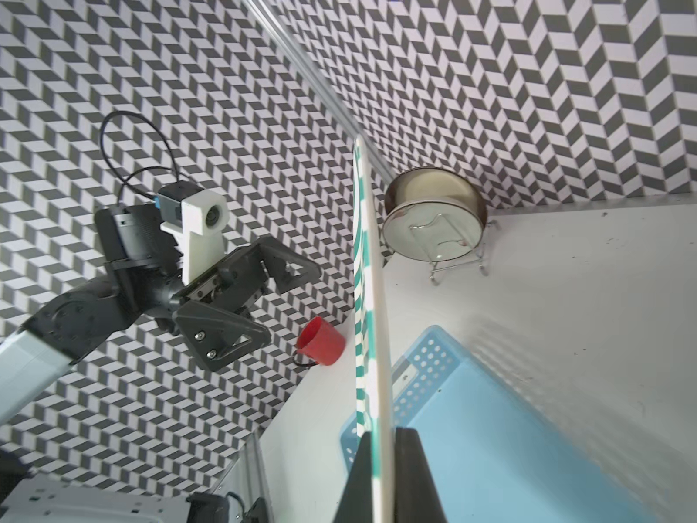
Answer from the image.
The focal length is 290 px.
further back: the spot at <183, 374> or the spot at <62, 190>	The spot at <183, 374>.
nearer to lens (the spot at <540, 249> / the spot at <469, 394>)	The spot at <469, 394>.
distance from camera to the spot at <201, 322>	10.3 in.
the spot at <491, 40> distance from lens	15.0 in.
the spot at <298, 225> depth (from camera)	30.2 in.
